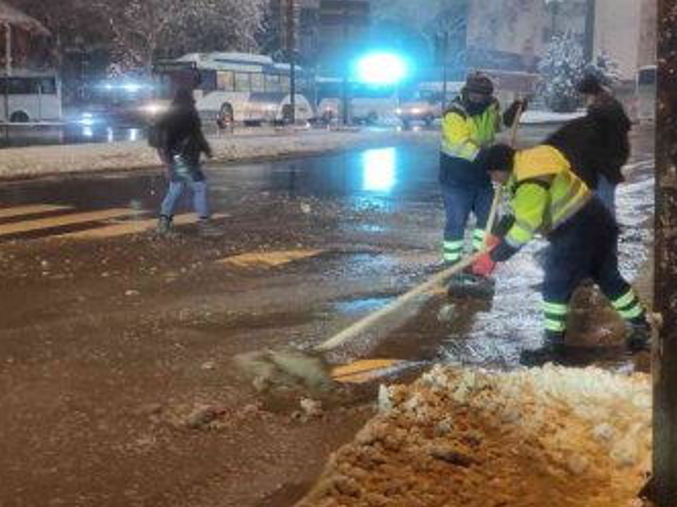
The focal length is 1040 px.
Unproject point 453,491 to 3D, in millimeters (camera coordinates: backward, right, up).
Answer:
(-4117, 454, -943)

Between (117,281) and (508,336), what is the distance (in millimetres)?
3441

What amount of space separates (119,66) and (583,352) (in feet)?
154

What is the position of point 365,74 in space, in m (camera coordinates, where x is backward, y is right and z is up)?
(-45.40, 1.17, 7.79)

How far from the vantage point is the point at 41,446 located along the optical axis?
478cm

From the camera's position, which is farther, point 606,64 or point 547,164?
point 606,64

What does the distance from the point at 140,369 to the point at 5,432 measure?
113 centimetres

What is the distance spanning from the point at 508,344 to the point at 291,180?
11.9 metres

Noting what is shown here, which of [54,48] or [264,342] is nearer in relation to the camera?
[264,342]

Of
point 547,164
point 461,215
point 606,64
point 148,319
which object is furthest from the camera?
point 606,64

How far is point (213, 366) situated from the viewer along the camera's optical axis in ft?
19.8

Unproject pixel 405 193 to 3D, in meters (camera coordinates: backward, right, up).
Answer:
(-16.15, 1.05, 0.94)

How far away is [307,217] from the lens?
42.3ft

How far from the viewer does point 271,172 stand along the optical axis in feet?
65.7

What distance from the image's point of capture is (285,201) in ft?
48.5

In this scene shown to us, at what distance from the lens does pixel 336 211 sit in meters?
13.6

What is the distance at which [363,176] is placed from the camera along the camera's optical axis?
1923cm

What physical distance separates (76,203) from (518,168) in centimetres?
961

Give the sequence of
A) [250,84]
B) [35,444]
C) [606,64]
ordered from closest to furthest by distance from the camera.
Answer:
[35,444]
[250,84]
[606,64]

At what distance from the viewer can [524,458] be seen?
4.45 metres

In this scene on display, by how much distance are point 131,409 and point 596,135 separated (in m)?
5.11

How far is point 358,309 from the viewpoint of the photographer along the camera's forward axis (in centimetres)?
754

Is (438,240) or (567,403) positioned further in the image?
(438,240)
